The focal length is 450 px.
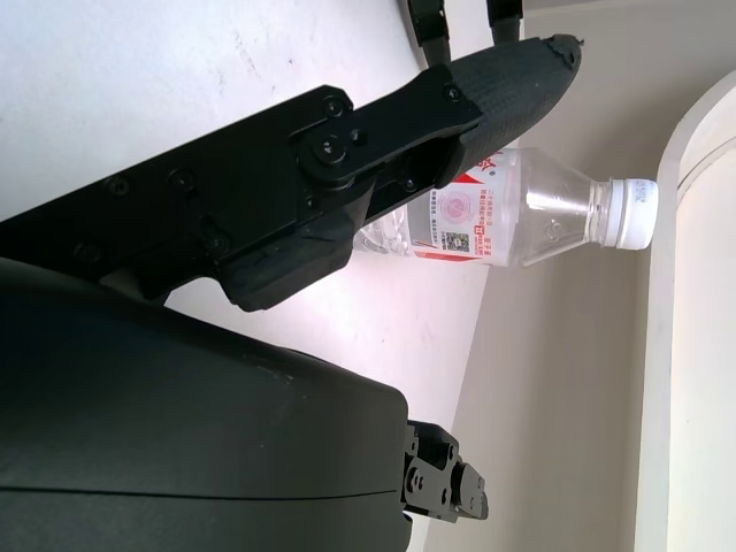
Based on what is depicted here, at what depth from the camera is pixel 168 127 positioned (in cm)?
16.2

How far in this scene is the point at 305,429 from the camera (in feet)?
0.247

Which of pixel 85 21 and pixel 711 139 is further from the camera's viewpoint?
pixel 711 139

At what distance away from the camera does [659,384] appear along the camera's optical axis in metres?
0.729

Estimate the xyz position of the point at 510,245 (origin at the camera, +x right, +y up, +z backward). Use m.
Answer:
(0.062, 0.015, -0.210)

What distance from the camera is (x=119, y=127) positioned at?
14.5cm

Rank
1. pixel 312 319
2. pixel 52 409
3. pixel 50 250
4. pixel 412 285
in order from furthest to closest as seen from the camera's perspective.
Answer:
pixel 412 285 > pixel 312 319 > pixel 50 250 > pixel 52 409

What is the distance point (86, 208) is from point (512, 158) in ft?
0.590

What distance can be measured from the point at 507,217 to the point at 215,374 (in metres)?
0.167

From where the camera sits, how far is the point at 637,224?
0.193 metres

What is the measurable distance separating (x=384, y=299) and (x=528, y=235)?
0.196m

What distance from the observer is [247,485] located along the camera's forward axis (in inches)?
2.59

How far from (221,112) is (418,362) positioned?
364 mm

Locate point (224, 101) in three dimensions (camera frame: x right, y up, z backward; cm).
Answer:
(-6.3, 7.2, -18.6)

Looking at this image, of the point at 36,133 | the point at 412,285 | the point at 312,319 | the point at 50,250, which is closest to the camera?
the point at 50,250

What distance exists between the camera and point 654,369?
0.739m

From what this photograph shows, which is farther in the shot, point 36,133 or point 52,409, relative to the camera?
point 36,133

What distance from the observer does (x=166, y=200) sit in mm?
73

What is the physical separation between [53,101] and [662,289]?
0.883m

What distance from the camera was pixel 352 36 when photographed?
27.4cm

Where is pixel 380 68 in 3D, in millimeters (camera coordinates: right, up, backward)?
(2, 145, -313)

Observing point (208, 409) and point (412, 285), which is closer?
point (208, 409)
